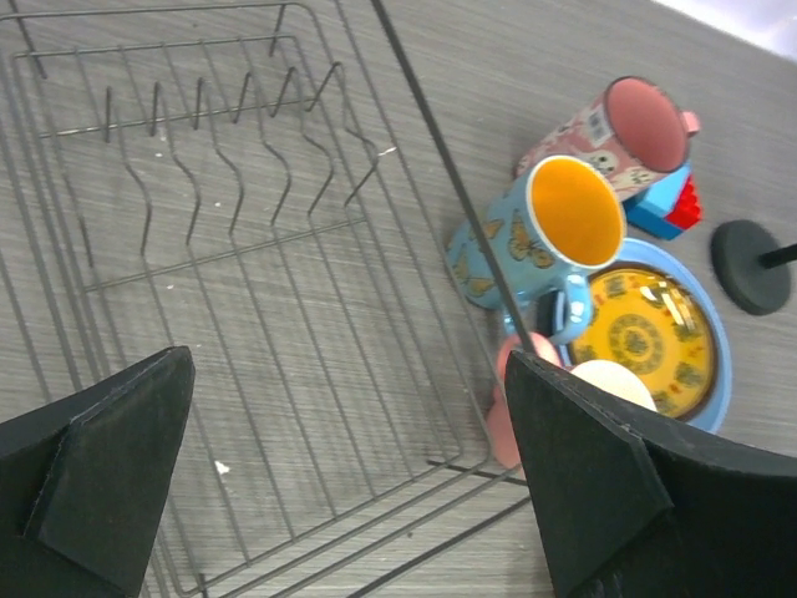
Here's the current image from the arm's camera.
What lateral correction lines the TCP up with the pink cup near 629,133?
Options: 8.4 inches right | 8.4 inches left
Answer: 8.4 inches right
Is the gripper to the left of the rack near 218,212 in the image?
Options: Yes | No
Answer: No
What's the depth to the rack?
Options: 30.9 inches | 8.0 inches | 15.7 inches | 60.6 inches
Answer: 15.7 inches
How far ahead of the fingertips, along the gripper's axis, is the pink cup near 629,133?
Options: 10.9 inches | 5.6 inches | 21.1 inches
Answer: 10.9 inches
